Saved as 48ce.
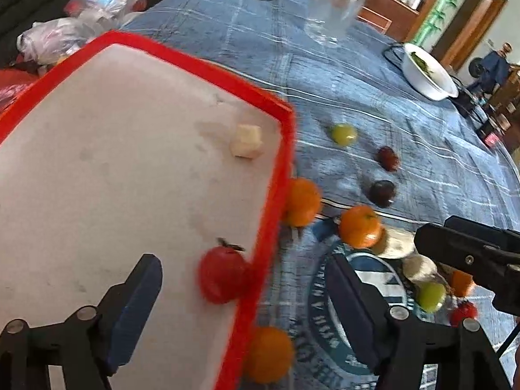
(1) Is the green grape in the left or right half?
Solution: right
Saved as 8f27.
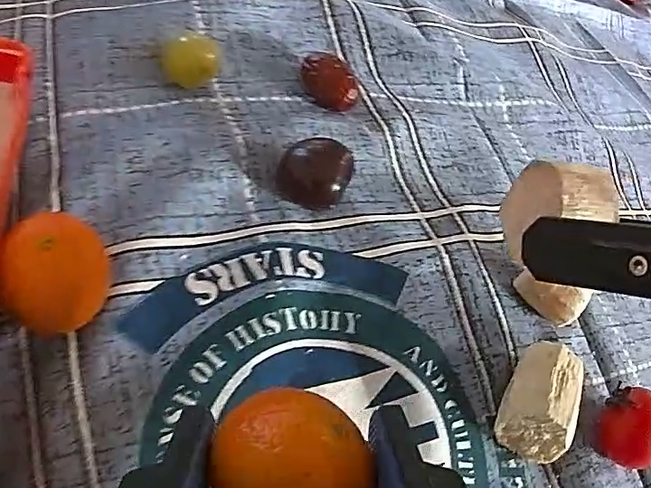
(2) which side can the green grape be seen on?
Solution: left
